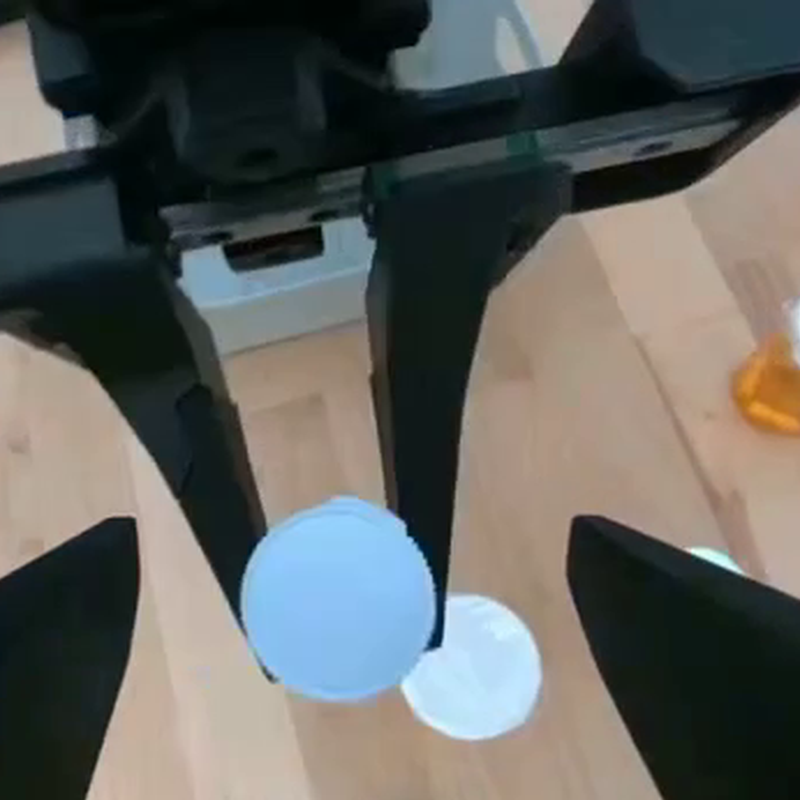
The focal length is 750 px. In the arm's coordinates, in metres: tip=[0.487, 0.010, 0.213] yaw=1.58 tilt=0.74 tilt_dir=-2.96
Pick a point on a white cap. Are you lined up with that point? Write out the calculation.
White cap: pixel (475, 671)
Where the gripper would land, going straight down: (359, 553)
Offset right in the picture ≈ 0.025 m
Offset up in the picture ≈ -0.009 m
Picture right, in the arm's axes = (cos(yaw), sin(yaw)) = (cos(1.58), sin(1.58)) = (-0.009, 1.000)
Picture up, in the arm's axes = (-sin(yaw), cos(yaw)) = (-1.000, -0.009)
Move = offset right * picture right + offset up * picture up = 0.025 * (-0.009, 1.000) + (-0.009) * (-1.000, -0.009) = (0.009, 0.025) m
Target = tip + move = (0.487, 0.010) + (0.009, 0.025) = (0.496, 0.035) m
Length of the move = sqrt(0.009^2 + 0.025^2) = 0.027 m
Lined up (within 0.02 m)? 0.027 >= 0.02, so no
